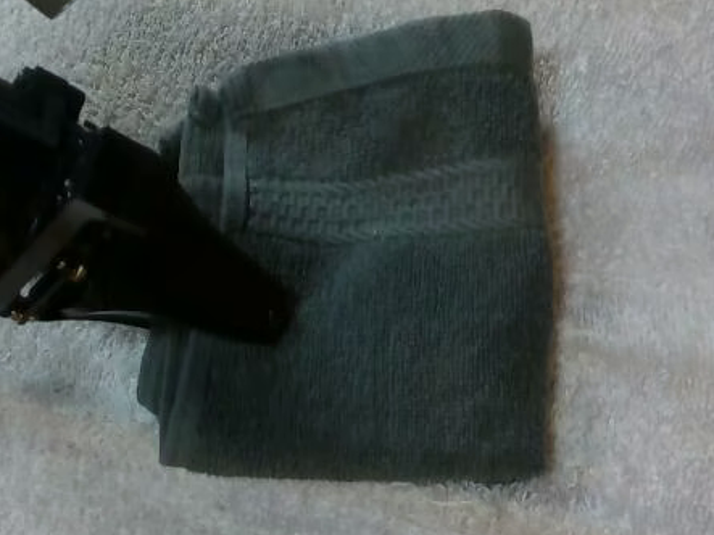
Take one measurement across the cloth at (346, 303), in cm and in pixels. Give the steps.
True size ~ 17.6 cm
Opposite edges: (344, 477), (351, 40)
Size in pixels = sqrt((351 - 344)**2 + (477 - 40)**2) = 437 px
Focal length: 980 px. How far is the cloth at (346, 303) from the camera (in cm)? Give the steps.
Depth = focal length * true size / size in pixels = 980 * 17.6 / 437 = 39.5 cm
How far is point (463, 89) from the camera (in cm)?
37.3
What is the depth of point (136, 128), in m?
0.425
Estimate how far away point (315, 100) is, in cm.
38.5
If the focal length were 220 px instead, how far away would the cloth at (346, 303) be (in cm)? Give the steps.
Depth = focal length * true size / size in pixels = 220 * 17.6 / 437 = 8.9 cm
